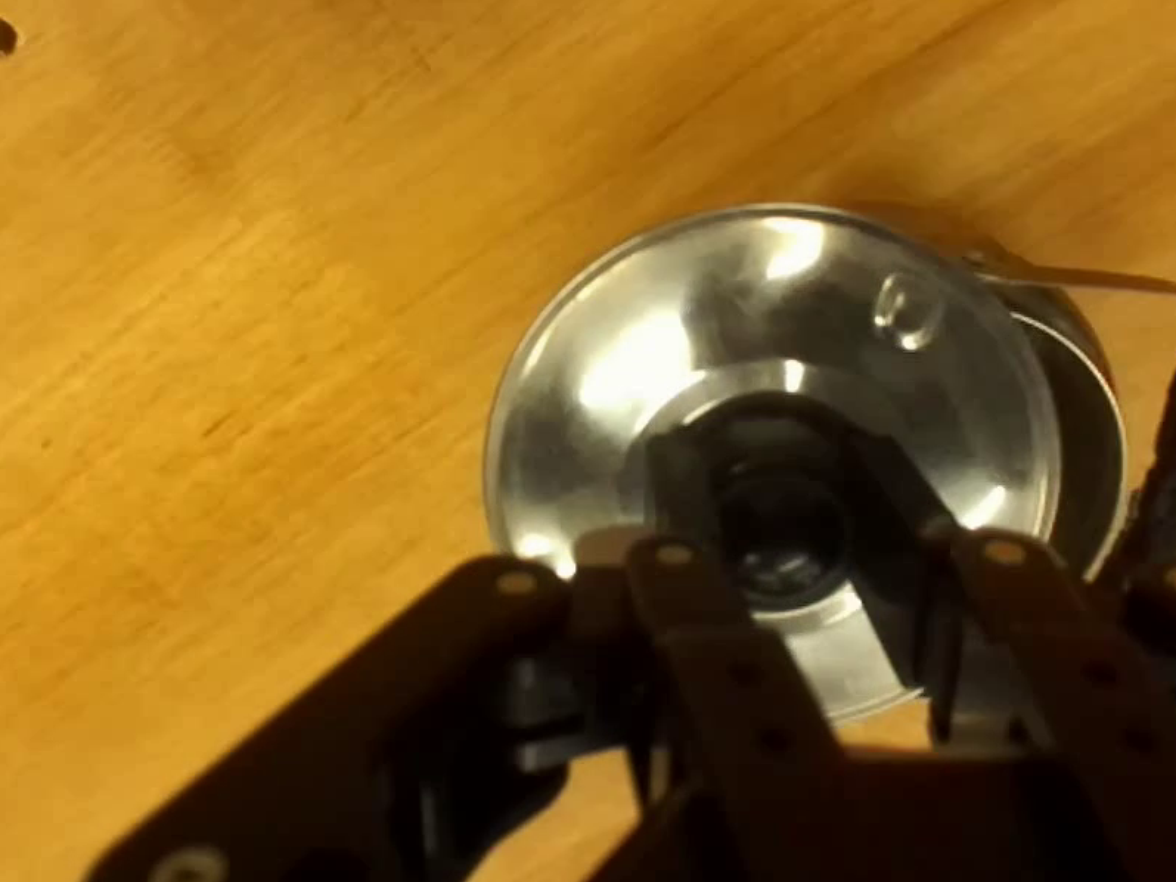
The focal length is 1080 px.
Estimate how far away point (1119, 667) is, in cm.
9.8
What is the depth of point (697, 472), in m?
0.153
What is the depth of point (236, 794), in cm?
8.8
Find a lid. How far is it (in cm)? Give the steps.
Pixel: (757, 300)
Endpoints: (495, 404), (1036, 359)
Apparent size = sqrt((1036 - 495)^2 + (404 - 359)^2) = 543 px
Real size ≈ 9.0 cm
Distance = focal length * real size / apparent size = 1080 * 9.0 / 543 = 17.9 cm
